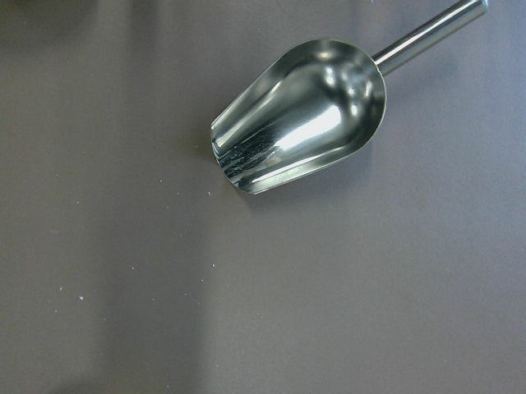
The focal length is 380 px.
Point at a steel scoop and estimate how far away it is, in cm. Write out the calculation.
Pixel: (315, 107)
Edge pixels: (318, 39), (381, 121)
Size in pixels = √((381 − 318)² + (121 − 39)²) = 103 px
Physical size ≈ 8.0 cm
Distance = focal length × physical size / size in pixels = 380 × 8.0 / 103 = 29.5 cm
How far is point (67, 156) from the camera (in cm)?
33.4
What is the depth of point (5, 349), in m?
0.327
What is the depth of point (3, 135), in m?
0.334
